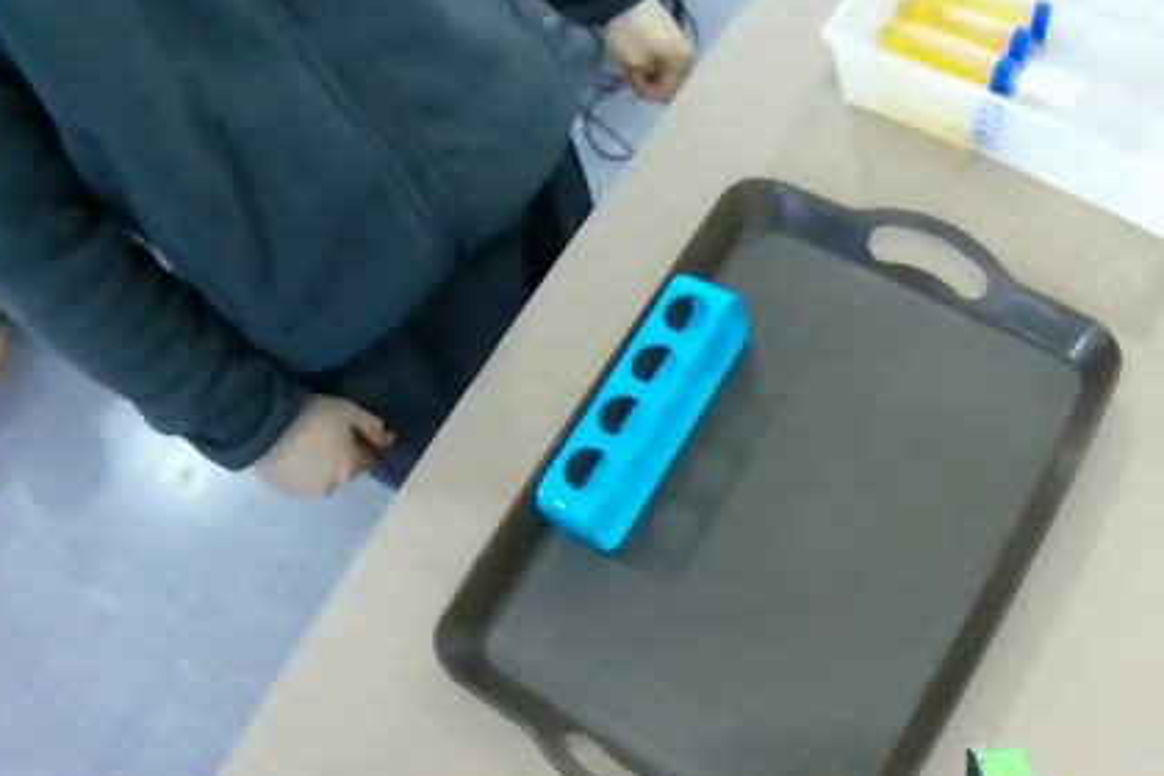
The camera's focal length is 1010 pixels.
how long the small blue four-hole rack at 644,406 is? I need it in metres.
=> 0.18m
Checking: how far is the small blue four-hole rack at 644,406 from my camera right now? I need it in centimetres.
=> 58cm
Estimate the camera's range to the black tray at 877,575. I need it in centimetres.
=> 58cm
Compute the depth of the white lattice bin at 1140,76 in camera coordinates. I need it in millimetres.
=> 647mm
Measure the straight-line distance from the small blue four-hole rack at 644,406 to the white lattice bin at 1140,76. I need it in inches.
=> 19in
